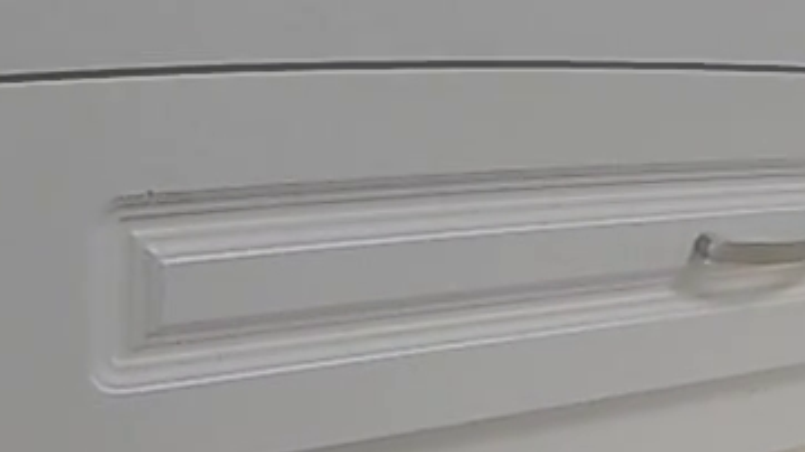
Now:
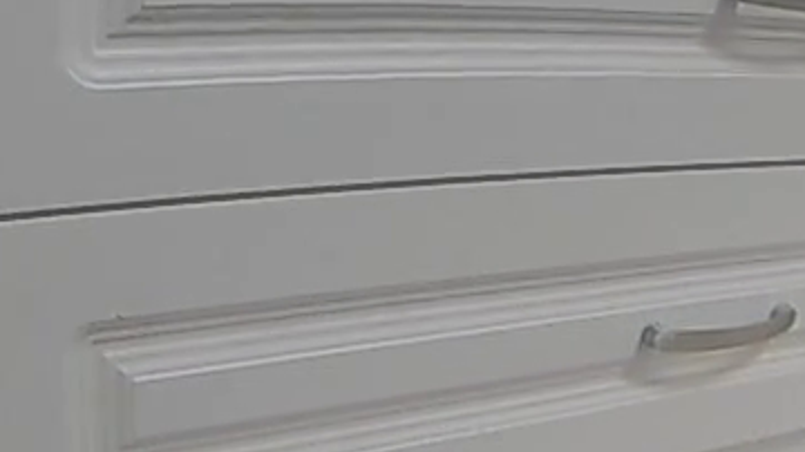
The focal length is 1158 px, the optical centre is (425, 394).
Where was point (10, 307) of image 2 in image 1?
[33, 176]
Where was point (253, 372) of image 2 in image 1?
[289, 260]
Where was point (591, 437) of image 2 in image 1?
[634, 350]
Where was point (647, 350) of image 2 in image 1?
[698, 260]
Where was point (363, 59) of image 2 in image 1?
out of view
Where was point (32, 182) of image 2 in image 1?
[64, 40]
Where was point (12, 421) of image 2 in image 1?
[30, 302]
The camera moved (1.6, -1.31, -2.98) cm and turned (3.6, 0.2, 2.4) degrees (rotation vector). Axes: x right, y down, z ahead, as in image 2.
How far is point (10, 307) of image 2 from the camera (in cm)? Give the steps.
Match in image 1: (33, 176)
Lens distortion: too large to triangulate
Estimated depth ≈ 43.0 cm
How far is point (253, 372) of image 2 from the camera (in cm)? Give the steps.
Match in image 1: (289, 260)
Lens distortion: small
Corrected for the turn = (289, 260) rotated by (-3.6, -0.2, -2.4) degrees = (282, 339)
Disparity in y = 339 - 372 = -33 px
Pixels from centre = 339 - 394 = -55 px
Depth = (focal length * move down - pixels from centre * move ahead) / disparity = (1158 * (-1.31) - (-55) * (-2.98)) / (-33) = (-1516.98 - 163.9) / (-33) = -1680.88 / (-33) = 50.9 cm
